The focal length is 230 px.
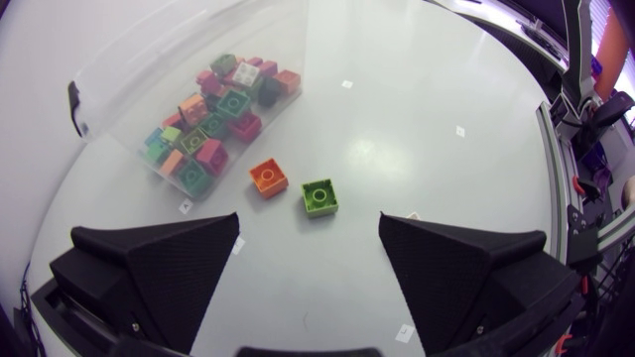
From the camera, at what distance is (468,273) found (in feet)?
0.136

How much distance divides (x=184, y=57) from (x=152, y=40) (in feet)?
0.594

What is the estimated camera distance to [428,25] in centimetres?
50.0

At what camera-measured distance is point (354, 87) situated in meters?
0.338

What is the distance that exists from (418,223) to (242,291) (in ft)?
0.626

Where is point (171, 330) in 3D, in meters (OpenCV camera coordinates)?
(-0.042, 0.052, 0.044)

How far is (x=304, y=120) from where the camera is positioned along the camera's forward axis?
0.998ft

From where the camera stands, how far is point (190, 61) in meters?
0.133

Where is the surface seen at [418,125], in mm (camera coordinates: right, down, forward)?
(157, -52, 291)

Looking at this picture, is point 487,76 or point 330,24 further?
point 330,24

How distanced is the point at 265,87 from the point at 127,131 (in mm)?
165

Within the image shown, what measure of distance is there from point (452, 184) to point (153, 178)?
0.404 meters

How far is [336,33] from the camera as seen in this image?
0.448 m

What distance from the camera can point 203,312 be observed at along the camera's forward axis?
6.4cm

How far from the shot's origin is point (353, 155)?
0.270 metres

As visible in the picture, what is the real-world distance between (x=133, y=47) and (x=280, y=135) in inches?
9.40

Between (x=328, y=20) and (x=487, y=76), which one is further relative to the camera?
(x=328, y=20)

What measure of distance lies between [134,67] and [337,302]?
36.2 cm

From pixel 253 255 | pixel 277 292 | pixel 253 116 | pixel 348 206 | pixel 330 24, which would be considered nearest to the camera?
pixel 277 292

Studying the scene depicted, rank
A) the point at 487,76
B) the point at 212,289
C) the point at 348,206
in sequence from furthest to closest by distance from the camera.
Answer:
the point at 487,76, the point at 348,206, the point at 212,289

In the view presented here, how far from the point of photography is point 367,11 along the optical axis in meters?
0.538

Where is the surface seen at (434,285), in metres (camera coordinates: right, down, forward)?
(0.040, 0.040, 0.056)
